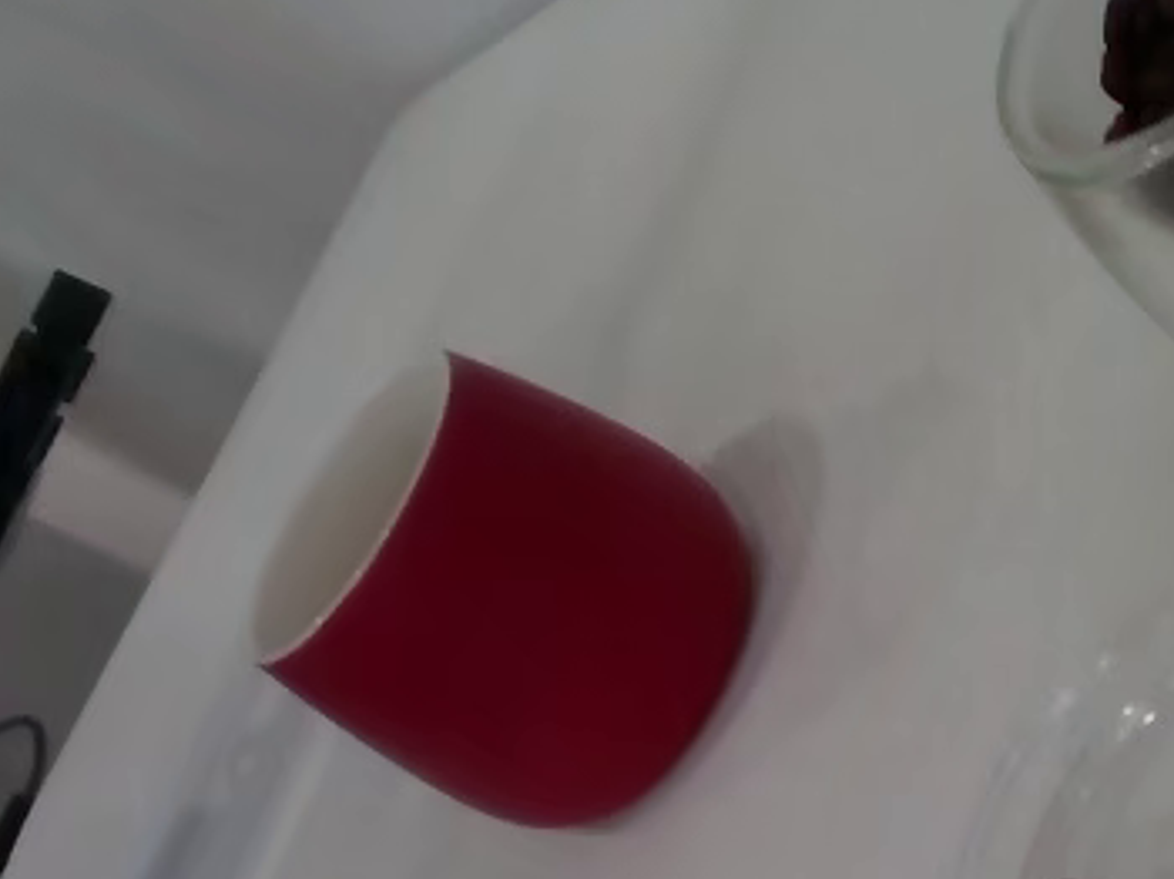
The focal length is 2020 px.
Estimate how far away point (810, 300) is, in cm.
52.1
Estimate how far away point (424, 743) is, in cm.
43.2
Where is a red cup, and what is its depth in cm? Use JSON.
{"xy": [508, 588], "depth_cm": 42.1}
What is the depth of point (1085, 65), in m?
0.32
